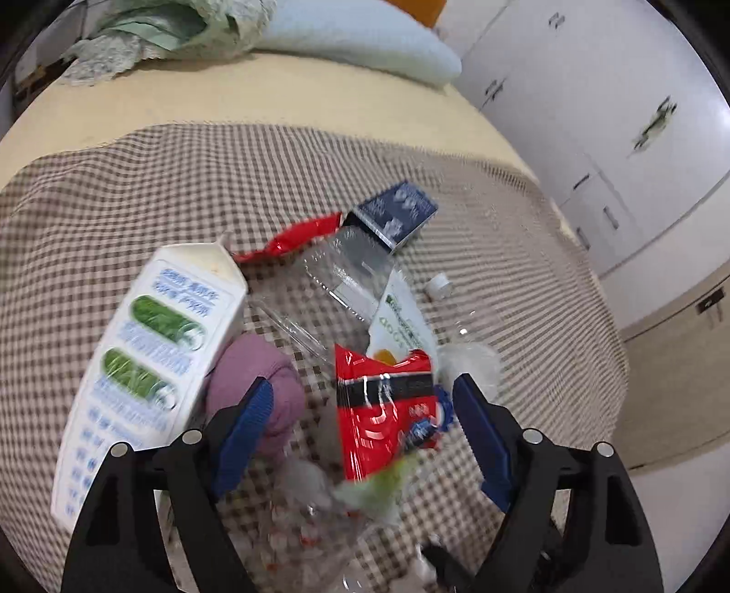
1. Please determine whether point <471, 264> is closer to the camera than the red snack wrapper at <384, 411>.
No
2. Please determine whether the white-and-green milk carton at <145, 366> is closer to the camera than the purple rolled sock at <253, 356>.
Yes
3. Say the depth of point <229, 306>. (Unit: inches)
Depth: 5.8 in.
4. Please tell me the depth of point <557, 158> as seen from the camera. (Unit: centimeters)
It's roughly 113.8 cm from the lens.
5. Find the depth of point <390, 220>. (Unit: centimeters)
Approximately 29.9 cm.
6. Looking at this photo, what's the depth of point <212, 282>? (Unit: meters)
Roughly 0.147 m.
